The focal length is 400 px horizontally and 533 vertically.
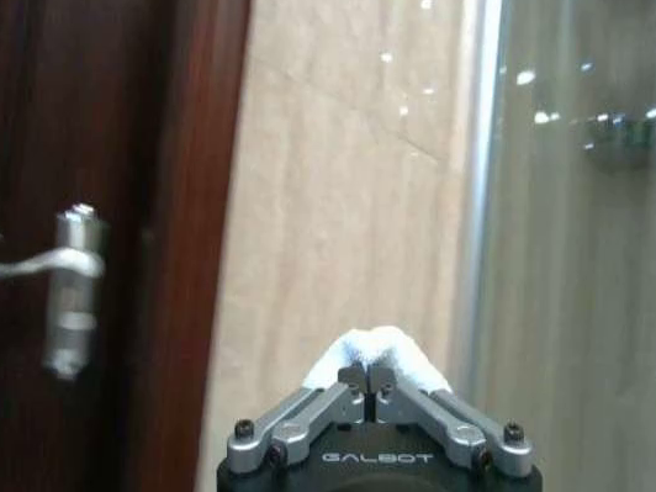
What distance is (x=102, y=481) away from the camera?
50.7 cm

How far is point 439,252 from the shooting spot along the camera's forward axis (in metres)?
0.778

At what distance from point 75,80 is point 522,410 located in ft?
2.578

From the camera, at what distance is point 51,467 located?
1.573 ft

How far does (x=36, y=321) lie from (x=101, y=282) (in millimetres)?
70

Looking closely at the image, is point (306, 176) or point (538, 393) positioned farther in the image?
point (538, 393)

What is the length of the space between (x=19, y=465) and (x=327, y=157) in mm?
465

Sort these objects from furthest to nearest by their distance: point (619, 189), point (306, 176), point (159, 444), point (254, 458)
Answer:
point (619, 189) > point (306, 176) > point (159, 444) > point (254, 458)

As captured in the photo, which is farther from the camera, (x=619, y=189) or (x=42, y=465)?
(x=619, y=189)

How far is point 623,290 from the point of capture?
2.060 feet

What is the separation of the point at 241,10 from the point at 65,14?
19.9cm

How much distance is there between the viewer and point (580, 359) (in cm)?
66.0

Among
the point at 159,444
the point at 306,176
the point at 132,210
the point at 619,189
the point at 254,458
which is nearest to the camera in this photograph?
the point at 254,458

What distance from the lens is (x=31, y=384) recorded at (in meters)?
0.468

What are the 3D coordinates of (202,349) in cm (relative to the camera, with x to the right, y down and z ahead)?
(-14.3, 8.9, 46.8)

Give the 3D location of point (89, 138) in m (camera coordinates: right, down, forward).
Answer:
(-0.286, -0.097, 0.495)

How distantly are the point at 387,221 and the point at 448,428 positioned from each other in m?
0.565

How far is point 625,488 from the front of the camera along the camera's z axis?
589mm

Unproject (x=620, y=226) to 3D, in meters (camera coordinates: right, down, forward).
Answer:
(0.485, -0.025, 0.644)

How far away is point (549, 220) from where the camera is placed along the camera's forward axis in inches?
28.71

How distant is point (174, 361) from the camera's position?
0.453m

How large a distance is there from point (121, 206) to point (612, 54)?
810 millimetres

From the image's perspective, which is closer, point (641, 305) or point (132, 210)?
point (132, 210)
